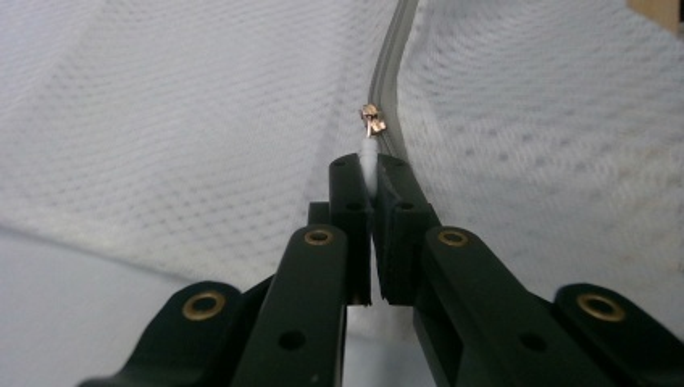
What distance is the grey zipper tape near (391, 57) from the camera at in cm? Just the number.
16.5
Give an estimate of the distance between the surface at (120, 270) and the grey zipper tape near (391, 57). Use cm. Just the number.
15.4
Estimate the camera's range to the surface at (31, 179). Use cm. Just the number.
17.4
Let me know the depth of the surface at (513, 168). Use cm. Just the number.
14.4
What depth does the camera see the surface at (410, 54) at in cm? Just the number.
16.5
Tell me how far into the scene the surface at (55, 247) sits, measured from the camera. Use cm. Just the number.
15.6
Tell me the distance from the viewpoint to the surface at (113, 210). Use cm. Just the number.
16.1
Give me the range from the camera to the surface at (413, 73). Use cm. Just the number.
16.3
